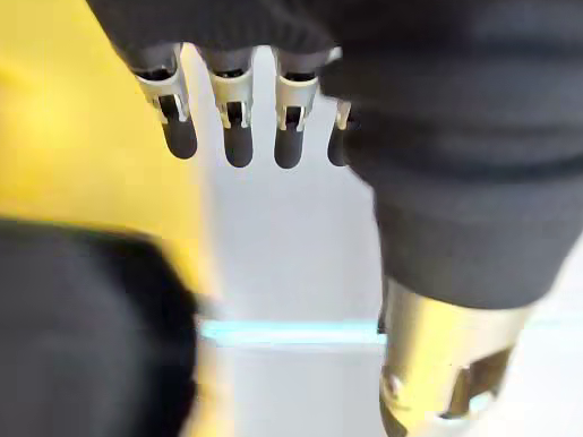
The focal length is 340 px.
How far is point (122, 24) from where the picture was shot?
0.082 m

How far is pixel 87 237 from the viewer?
215 mm

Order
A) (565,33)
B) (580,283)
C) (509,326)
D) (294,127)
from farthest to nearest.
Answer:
(580,283) > (294,127) > (509,326) > (565,33)

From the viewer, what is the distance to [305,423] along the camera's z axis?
0.518 m

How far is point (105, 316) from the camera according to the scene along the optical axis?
0.217m

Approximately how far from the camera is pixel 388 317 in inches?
3.16

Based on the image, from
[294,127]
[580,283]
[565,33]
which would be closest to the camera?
[565,33]

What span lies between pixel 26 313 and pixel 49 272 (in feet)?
0.083

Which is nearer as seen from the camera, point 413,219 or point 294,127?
point 413,219

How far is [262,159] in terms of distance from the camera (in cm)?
48.7

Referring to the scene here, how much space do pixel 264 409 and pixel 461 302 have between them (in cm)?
54.6

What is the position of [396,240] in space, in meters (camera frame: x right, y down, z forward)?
(0.020, 0.004, 0.067)

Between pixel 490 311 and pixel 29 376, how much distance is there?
8.90 inches

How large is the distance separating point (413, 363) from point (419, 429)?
2.1cm

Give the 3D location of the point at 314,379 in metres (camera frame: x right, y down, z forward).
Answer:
(0.035, 0.248, 0.508)

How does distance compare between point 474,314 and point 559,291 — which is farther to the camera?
point 559,291

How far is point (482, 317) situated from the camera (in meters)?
0.065

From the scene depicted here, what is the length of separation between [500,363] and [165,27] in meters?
0.104

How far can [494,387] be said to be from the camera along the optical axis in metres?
0.073

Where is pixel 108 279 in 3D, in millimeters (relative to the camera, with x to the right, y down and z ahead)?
(-122, 40, 222)

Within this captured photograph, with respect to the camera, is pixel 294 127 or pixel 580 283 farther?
pixel 580 283

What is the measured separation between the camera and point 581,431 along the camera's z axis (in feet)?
1.517

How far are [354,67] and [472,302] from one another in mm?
47
